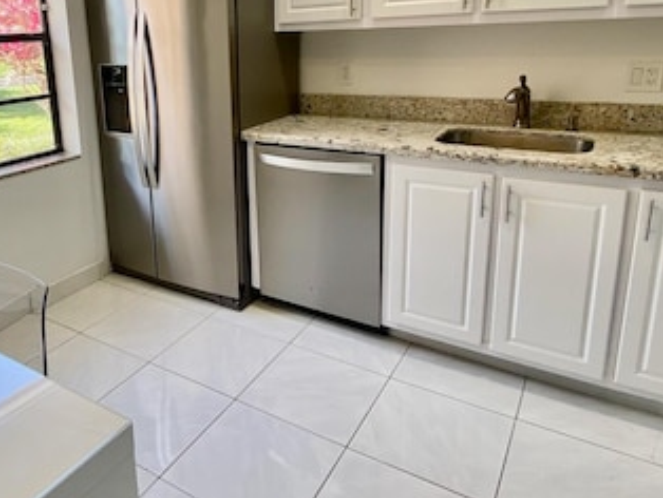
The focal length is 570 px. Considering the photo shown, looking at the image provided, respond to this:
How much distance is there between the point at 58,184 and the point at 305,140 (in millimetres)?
1343

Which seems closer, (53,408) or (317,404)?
(53,408)

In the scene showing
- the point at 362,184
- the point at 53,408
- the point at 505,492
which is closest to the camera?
the point at 53,408

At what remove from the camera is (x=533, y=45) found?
2.60 metres

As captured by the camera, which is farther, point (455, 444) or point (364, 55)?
point (364, 55)

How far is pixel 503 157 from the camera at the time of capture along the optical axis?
7.30 ft

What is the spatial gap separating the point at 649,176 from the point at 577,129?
0.65 metres

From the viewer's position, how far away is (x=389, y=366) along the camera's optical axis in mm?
2596

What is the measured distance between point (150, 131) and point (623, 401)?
2.24m

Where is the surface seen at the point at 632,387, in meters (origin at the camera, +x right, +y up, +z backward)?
(1.01, -0.45, -2.37)

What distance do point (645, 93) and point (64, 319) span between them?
2762 mm

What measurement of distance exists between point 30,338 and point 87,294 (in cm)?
50

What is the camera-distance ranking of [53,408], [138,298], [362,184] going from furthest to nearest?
1. [138,298]
2. [362,184]
3. [53,408]

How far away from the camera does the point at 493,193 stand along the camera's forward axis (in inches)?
90.1

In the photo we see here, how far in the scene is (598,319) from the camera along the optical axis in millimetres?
2314

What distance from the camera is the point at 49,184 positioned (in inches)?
106

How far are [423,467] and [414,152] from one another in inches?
43.6

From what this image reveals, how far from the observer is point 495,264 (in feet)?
7.84

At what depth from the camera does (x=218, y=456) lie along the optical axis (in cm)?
203

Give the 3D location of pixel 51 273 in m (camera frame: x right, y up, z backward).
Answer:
(-1.49, -0.13, -2.84)

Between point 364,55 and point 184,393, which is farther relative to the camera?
point 364,55

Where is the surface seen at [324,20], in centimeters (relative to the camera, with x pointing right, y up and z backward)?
(-4, 107, -257)

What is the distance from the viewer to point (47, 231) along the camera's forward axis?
2.75m
